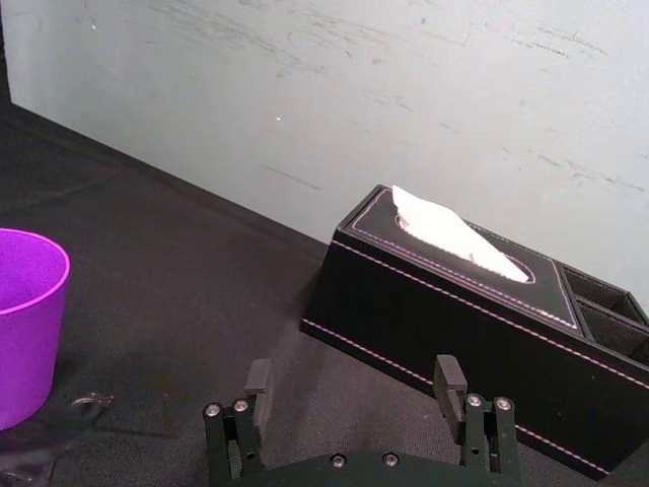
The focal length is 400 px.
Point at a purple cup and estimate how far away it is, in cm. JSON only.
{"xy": [26, 326], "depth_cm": 16.4}
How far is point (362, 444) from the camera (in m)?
0.245
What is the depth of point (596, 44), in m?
0.500
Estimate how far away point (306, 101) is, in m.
0.648
